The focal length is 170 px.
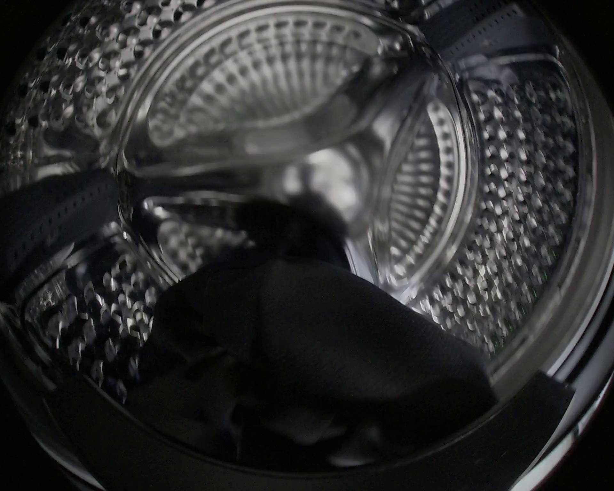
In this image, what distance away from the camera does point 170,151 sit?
0.406 feet

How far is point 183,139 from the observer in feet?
0.398

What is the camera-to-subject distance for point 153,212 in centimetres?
15.2

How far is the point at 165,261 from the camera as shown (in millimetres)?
175
